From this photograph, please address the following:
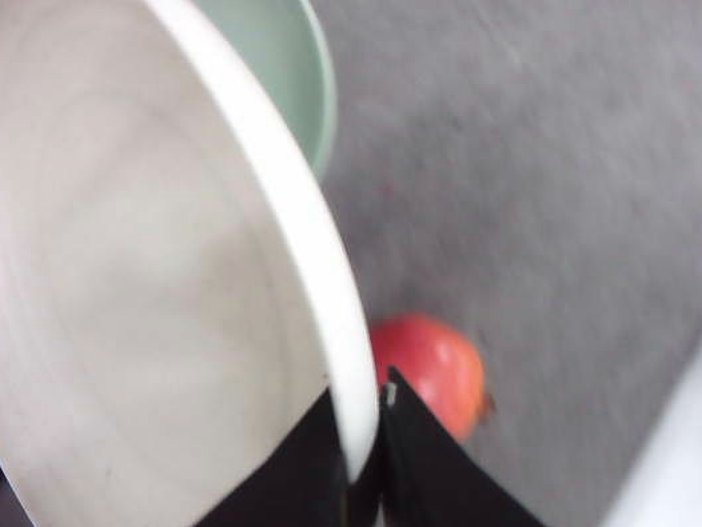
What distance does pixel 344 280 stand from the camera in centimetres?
9.0

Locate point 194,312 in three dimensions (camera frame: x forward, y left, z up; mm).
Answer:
(160, 41, -13)

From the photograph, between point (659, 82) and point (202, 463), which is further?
point (659, 82)

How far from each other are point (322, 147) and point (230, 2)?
0.105 meters

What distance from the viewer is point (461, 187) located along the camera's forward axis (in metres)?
0.474

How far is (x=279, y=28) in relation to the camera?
34.0 cm

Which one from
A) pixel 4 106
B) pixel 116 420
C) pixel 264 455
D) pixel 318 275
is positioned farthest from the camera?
pixel 116 420

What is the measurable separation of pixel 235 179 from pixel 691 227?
46.2 centimetres

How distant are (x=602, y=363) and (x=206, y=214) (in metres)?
0.362

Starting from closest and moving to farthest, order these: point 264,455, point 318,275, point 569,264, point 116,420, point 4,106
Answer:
point 318,275
point 264,455
point 4,106
point 116,420
point 569,264

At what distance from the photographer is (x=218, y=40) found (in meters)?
0.089

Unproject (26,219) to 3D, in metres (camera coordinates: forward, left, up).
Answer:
(0.196, 0.103, 0.014)

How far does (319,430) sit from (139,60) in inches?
3.43

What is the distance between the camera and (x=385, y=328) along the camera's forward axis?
361 millimetres

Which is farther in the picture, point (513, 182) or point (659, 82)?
point (659, 82)

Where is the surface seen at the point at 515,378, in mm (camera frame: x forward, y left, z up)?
(414, -112, -78)

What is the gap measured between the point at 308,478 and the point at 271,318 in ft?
0.193

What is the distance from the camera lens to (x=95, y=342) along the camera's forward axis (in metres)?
0.197

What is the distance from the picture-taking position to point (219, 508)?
3.11 inches

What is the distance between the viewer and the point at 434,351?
342 millimetres

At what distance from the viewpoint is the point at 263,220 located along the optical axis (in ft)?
0.429

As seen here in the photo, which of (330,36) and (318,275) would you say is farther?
(330,36)

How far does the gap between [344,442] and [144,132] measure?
90 millimetres
